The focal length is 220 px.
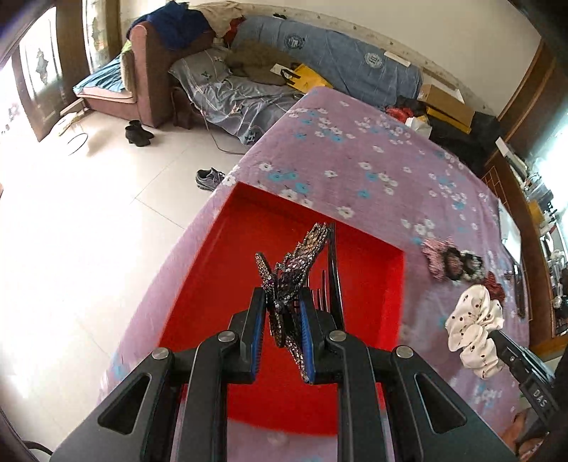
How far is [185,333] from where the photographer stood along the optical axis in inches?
7.38

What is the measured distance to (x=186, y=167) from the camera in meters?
1.253

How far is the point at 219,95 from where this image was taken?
3.495ft

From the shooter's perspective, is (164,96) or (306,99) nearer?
(306,99)

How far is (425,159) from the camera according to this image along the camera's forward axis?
459 mm

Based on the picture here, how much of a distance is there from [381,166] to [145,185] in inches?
51.43

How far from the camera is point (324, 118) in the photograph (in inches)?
16.70

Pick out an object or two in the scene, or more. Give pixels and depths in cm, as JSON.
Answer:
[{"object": "dark rhinestone hair comb", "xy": [302, 259], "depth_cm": 11.6}, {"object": "red tray", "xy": [213, 277], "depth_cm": 22.0}, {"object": "sofa", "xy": [149, 71], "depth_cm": 92.1}]

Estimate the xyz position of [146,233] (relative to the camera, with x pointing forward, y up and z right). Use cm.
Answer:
(100.9, 2.1, -72.8)

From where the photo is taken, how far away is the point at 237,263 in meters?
0.234

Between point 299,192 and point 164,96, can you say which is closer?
point 299,192

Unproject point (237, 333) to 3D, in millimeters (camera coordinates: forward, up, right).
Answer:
(82, -39, -18)

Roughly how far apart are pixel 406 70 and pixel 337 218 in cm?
147.7

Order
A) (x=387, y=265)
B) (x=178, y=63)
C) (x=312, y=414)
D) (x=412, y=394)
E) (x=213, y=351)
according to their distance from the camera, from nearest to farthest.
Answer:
(x=412, y=394)
(x=213, y=351)
(x=312, y=414)
(x=387, y=265)
(x=178, y=63)

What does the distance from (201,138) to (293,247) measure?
1481 mm

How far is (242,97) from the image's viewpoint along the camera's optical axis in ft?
3.470

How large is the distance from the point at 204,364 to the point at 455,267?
36.8 centimetres

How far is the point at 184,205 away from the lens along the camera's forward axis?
112.8cm
